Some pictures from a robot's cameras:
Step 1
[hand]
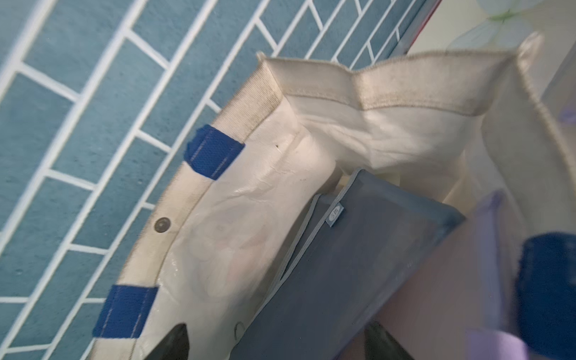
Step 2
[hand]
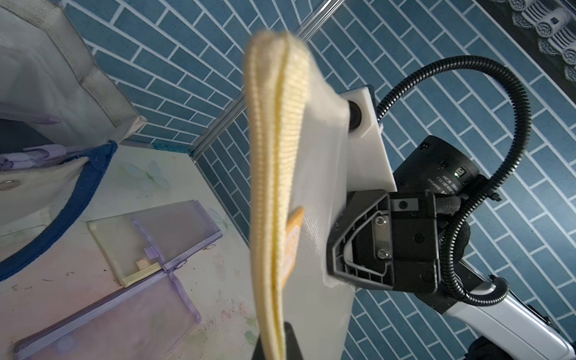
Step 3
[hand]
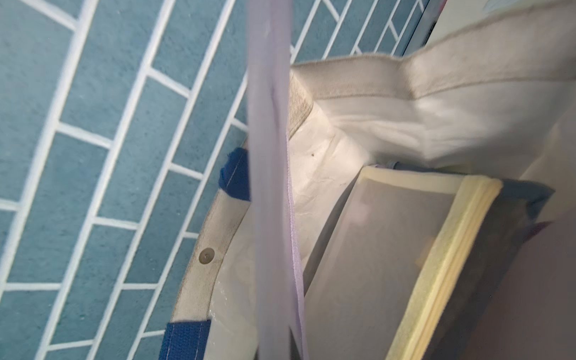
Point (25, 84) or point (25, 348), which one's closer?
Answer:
point (25, 84)
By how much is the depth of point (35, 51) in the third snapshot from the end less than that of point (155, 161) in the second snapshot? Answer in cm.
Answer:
43.7 cm
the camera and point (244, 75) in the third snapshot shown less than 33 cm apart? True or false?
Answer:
true
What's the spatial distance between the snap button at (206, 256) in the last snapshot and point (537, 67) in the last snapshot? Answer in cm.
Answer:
21.1 cm
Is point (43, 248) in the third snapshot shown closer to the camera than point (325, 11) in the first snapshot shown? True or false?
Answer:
true
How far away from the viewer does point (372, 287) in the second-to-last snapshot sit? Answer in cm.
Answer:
15.4 cm
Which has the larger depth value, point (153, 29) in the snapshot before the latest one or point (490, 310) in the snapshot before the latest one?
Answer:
point (153, 29) in the snapshot before the latest one
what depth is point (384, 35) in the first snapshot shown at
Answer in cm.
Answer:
38.5 cm
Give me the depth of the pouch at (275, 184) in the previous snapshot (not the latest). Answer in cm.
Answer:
5.9 cm
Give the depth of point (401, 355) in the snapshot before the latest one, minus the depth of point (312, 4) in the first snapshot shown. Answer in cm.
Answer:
41.5 cm
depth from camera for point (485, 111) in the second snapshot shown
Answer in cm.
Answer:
62.0 cm
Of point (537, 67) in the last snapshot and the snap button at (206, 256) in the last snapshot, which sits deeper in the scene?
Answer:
the snap button at (206, 256) in the last snapshot
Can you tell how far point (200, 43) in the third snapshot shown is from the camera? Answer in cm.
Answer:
20.0 cm
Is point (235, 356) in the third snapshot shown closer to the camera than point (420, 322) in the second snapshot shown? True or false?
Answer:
true
